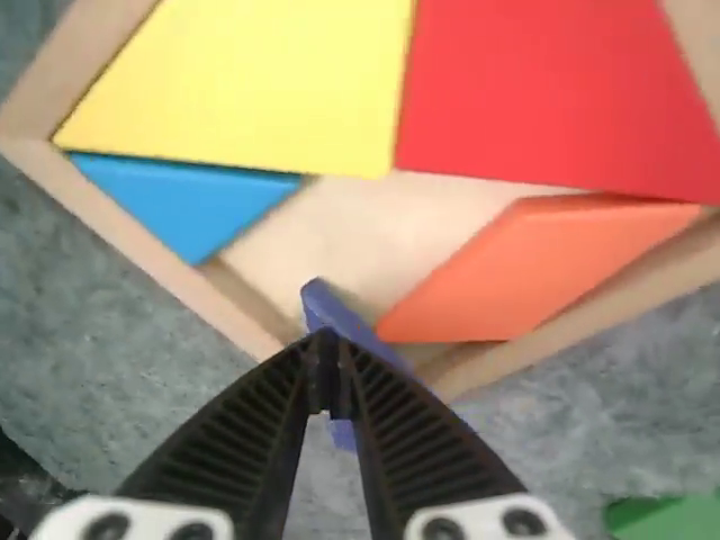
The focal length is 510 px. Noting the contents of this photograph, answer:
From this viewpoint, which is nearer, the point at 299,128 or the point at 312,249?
the point at 299,128

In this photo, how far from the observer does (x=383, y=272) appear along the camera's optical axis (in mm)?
129

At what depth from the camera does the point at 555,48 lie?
89 millimetres

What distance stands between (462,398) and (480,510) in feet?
0.277

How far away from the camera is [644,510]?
17.3cm

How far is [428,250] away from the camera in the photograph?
0.408 ft

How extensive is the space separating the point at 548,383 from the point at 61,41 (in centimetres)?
14.8

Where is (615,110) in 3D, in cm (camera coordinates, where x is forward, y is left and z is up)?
(9.5, -4.8, 2.9)

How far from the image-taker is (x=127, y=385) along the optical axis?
16.4cm

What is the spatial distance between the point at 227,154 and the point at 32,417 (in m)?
0.135

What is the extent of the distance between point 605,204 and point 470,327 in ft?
0.141

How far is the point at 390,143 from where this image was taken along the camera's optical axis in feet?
0.333

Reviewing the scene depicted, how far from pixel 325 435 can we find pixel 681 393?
0.110 m

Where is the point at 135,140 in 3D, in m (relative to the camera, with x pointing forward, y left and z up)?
(0.104, 0.044, 0.026)

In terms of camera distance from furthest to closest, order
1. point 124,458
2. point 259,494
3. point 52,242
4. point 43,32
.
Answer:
point 124,458 → point 52,242 → point 43,32 → point 259,494

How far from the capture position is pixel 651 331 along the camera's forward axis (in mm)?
139

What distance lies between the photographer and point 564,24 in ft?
0.285

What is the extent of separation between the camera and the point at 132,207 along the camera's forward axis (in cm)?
11.5

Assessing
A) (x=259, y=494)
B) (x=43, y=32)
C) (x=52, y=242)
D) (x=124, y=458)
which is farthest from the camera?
(x=124, y=458)

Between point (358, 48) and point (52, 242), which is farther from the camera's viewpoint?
point (52, 242)

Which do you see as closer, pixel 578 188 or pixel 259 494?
pixel 259 494

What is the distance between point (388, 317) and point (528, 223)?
0.042m

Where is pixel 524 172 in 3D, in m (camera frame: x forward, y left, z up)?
(0.103, -0.034, 0.019)
